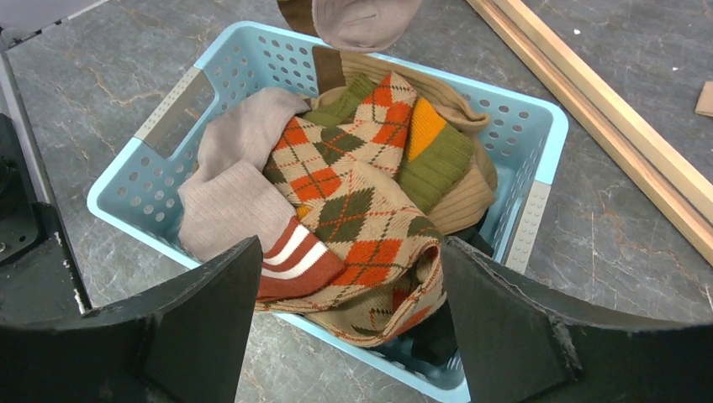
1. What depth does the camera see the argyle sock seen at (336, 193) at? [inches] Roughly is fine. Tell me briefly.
In this image, the depth of the argyle sock seen at (336, 193) is roughly 10 inches.
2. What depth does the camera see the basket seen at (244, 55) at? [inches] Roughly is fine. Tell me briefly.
In this image, the depth of the basket seen at (244, 55) is roughly 14 inches.
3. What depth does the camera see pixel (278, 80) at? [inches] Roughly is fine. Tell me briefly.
In this image, the depth of pixel (278, 80) is roughly 15 inches.
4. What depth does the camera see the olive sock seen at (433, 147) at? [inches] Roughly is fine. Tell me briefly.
In this image, the depth of the olive sock seen at (433, 147) is roughly 10 inches.
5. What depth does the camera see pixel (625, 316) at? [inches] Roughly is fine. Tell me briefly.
In this image, the depth of pixel (625, 316) is roughly 3 inches.
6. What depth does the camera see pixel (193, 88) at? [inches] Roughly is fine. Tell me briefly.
In this image, the depth of pixel (193, 88) is roughly 12 inches.
